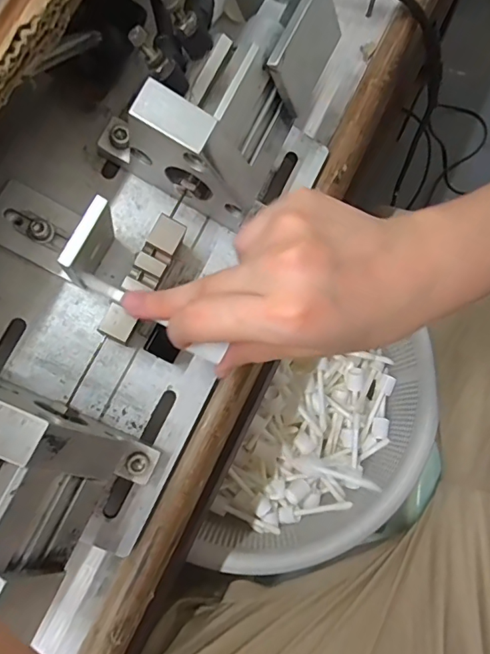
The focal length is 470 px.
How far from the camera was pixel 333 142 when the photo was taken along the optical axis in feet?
1.063

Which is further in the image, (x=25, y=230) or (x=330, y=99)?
(x=330, y=99)

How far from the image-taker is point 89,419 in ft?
0.866

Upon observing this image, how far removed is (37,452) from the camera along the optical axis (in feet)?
0.649

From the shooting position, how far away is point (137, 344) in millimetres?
275

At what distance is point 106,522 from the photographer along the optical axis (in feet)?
0.859

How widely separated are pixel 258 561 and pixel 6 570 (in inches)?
11.02

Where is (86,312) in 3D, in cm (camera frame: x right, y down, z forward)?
(-8.9, -0.7, 27.0)

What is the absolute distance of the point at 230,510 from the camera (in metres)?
0.492

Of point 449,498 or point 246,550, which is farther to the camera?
point 246,550

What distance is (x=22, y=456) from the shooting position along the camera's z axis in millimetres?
195

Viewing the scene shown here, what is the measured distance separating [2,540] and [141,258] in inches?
5.55

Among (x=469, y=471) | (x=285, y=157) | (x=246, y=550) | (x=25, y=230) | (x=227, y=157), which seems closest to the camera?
(x=227, y=157)

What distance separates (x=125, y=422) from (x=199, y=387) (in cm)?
4.7

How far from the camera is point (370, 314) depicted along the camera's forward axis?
0.194 m

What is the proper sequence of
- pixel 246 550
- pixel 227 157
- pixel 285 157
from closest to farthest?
pixel 227 157 < pixel 285 157 < pixel 246 550

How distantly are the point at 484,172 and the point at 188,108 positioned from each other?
3.865ft

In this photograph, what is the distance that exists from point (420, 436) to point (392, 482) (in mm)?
52

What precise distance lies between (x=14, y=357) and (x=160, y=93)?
156 millimetres

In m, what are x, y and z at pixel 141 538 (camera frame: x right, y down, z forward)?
(-0.059, 0.122, 0.269)

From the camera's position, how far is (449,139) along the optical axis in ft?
3.867

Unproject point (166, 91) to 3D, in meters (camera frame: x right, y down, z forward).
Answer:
(-0.036, -0.107, 0.220)

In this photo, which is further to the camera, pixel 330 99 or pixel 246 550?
pixel 246 550
